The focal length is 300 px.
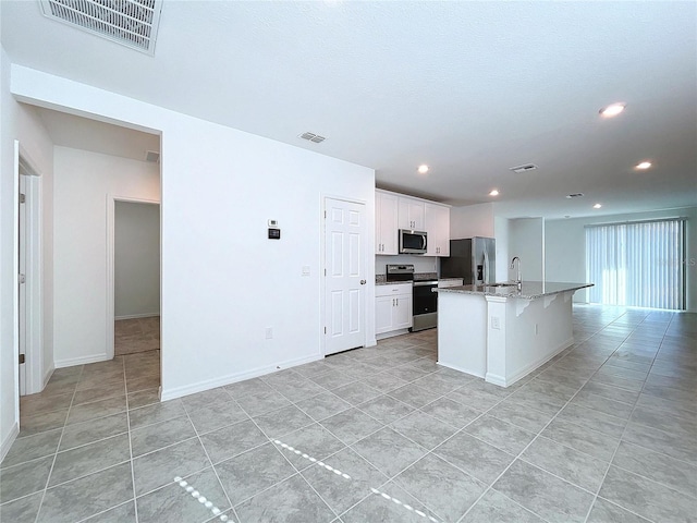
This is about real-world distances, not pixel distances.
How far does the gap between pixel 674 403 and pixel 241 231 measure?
4.21m

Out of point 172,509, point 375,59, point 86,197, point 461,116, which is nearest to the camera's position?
point 172,509

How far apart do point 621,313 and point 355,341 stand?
6.88 m

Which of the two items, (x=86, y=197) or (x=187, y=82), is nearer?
(x=187, y=82)

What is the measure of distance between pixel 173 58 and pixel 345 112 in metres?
1.33

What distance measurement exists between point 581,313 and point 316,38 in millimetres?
8154

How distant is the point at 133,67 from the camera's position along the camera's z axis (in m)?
2.07

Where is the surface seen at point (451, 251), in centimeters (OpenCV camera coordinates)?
(226, -23, 652)

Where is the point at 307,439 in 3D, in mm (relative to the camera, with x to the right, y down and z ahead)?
(-280, 1220, 2037)

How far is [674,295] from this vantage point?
23.9 ft

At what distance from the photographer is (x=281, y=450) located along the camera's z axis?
192 cm

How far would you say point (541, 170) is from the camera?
4.24m

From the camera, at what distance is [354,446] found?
6.43 ft

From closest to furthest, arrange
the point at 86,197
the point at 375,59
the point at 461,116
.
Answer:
the point at 375,59, the point at 461,116, the point at 86,197

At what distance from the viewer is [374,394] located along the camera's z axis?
107 inches

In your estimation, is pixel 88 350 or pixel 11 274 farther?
pixel 88 350

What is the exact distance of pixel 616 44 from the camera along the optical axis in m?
1.78

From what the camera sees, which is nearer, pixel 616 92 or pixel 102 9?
pixel 102 9

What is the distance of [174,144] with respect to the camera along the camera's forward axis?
271 centimetres

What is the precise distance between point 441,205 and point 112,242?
5479 millimetres

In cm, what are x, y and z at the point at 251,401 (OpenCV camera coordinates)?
(-85, 122, 260)

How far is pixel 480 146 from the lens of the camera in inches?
134

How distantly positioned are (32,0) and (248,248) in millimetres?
2097
